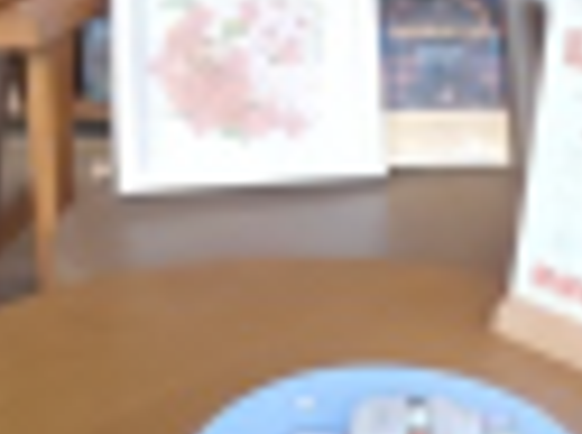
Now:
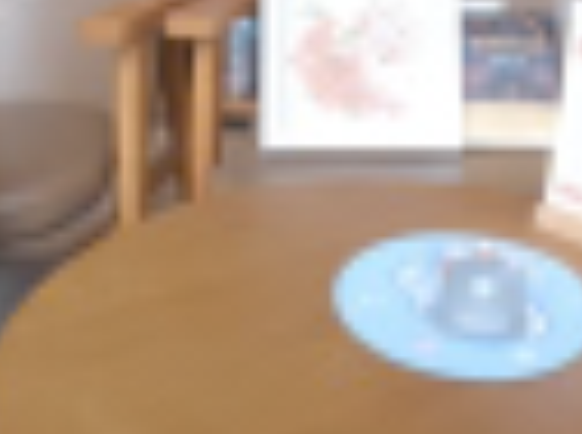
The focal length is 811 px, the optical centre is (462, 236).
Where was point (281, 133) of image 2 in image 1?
[142, 168]
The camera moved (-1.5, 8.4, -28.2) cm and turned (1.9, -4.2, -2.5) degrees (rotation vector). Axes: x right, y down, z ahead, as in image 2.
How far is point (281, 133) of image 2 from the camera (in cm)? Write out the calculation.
Same point in image 1: (142, 168)
Lens distortion: too large to triangulate
Depth by eye: about 106.6 cm
